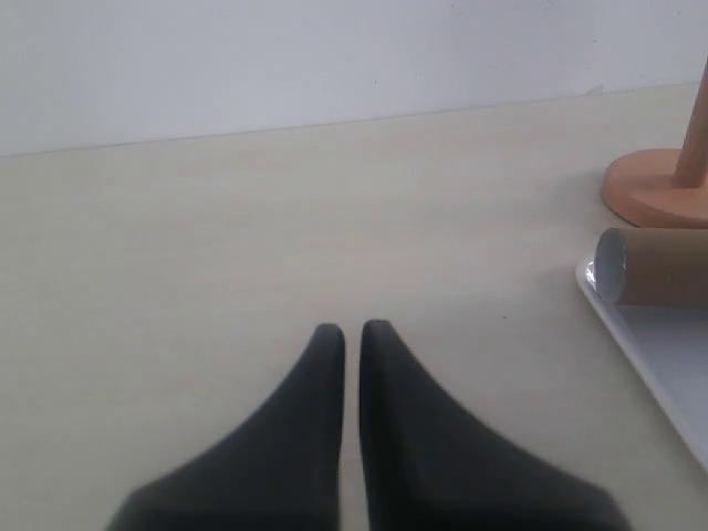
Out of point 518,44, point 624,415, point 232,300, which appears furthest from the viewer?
point 518,44

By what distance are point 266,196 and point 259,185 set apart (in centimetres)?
2.4

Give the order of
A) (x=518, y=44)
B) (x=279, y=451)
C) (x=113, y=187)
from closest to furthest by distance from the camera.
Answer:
1. (x=279, y=451)
2. (x=113, y=187)
3. (x=518, y=44)

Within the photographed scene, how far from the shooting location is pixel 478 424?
7.7 cm

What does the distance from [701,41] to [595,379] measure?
52.5 centimetres

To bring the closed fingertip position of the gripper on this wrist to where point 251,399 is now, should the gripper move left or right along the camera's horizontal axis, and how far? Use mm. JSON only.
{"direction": "left", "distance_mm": 59}

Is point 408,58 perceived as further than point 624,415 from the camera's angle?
Yes

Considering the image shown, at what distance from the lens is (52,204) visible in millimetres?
522

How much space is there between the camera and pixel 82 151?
0.615 m

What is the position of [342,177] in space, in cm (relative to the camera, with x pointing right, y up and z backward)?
(-0.9, 6.1, -52.6)

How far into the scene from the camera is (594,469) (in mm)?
266

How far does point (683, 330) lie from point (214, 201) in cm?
38.1

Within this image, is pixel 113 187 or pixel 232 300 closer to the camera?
pixel 232 300

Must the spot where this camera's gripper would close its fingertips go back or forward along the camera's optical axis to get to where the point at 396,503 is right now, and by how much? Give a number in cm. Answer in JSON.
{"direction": "back", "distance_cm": 5.7}

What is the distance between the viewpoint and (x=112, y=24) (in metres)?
0.549

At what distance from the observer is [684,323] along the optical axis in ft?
1.090

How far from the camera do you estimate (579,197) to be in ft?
1.536

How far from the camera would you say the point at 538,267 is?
394 mm

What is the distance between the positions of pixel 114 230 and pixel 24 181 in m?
0.164

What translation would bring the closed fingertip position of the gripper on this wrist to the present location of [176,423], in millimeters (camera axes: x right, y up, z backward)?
(-99, -70, -186)

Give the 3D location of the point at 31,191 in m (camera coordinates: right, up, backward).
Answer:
(-0.316, 0.048, -0.543)

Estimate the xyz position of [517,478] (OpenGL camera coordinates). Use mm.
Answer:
(18, -26, -60)

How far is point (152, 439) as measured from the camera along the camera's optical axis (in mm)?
299

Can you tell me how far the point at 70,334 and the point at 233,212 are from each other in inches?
6.60

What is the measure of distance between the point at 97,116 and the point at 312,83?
23.7cm

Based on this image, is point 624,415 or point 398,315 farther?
point 398,315

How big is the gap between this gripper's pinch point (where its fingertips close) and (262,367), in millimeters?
226
